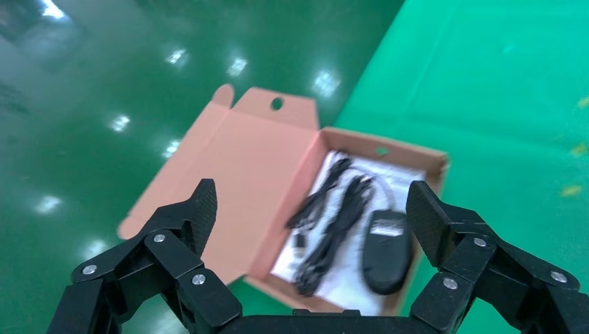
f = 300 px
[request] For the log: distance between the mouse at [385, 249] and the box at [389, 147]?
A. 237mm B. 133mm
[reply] B.
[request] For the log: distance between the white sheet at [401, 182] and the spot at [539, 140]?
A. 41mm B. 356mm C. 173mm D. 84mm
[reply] C.
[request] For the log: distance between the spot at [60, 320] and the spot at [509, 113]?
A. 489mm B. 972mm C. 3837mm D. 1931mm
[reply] A.
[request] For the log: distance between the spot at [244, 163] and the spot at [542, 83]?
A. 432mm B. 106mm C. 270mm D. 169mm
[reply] A.
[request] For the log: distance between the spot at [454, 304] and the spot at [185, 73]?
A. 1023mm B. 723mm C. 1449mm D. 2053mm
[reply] B.
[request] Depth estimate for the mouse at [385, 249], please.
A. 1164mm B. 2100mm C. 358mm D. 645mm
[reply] C.
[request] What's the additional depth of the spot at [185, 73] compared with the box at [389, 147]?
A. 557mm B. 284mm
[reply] B.
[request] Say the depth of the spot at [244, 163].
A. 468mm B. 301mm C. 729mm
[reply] A.
